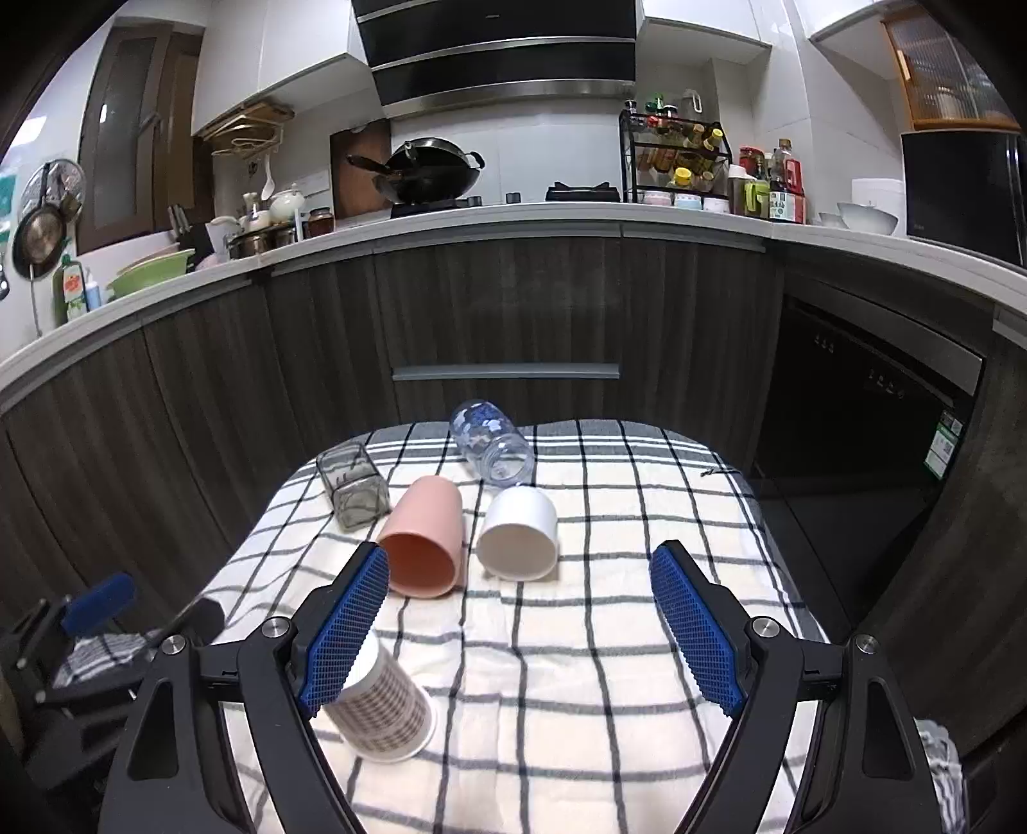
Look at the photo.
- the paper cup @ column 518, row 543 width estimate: 59 mm
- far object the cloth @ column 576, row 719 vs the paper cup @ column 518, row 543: The paper cup
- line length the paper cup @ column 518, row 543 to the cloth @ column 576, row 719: 145 mm
